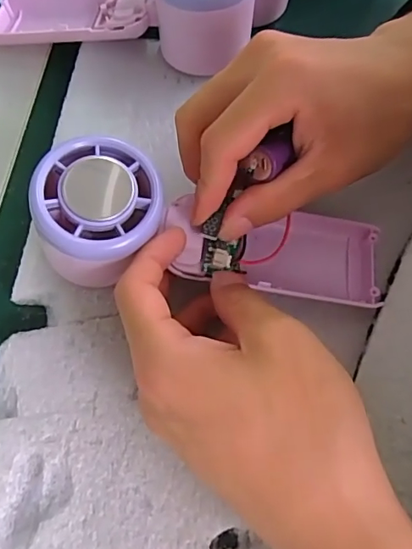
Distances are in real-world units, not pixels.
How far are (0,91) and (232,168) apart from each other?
181mm

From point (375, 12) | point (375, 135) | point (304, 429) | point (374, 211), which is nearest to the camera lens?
point (304, 429)

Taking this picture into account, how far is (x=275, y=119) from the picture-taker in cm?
19.8

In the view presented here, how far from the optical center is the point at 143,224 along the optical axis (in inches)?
8.34

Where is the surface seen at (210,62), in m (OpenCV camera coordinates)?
(0.003, -0.124, 0.285)

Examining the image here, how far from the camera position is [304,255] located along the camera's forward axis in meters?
0.252

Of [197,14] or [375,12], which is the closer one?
[197,14]

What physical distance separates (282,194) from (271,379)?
3.37 inches

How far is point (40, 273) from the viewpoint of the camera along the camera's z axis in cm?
25.2

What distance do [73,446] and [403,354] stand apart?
153mm

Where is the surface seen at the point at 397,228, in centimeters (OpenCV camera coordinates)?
(10.2, -2.5, 27.4)

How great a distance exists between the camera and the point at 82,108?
0.286m

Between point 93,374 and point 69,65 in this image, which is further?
point 69,65

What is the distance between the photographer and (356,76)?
0.200 m

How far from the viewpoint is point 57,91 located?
0.971 ft

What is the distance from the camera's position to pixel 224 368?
0.173 metres

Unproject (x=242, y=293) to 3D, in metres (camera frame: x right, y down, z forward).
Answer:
(0.015, 0.007, 0.211)

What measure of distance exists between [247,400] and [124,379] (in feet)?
0.292

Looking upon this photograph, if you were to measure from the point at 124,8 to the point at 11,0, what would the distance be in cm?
9.3

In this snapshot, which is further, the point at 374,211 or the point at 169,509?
the point at 374,211

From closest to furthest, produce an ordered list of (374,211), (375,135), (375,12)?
(375,135) < (374,211) < (375,12)

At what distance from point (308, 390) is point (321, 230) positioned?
10.9 centimetres

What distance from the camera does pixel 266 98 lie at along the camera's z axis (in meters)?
0.193
